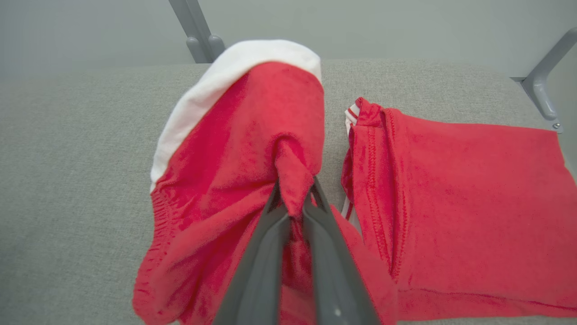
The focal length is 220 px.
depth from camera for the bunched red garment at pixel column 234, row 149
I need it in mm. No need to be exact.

111

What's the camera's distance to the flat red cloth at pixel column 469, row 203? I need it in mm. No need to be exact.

163

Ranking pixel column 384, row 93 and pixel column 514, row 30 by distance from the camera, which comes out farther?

pixel column 514, row 30

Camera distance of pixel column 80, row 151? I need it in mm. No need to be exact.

266

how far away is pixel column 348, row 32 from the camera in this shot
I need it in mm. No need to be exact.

576

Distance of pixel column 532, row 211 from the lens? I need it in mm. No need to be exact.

162

